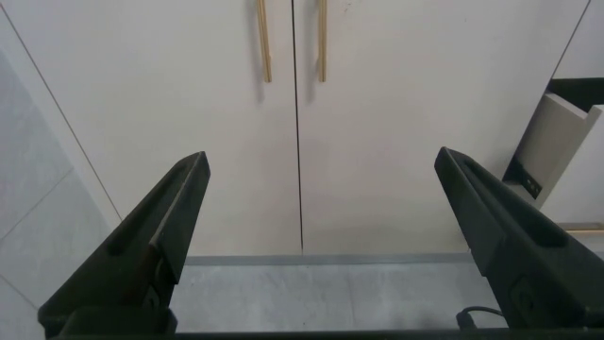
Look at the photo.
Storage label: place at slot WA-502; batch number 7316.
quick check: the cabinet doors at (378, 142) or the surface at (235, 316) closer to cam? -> Of the cabinet doors at (378, 142) and the surface at (235, 316), nearest the camera position is the cabinet doors at (378, 142).
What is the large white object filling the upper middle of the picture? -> It is a white cabinet with its doors closed.
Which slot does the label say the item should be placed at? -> The item should be placed at slot WA-502.
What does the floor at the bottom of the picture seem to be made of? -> It seems to be made of grey stone or tile.
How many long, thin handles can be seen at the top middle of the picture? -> Two handles.
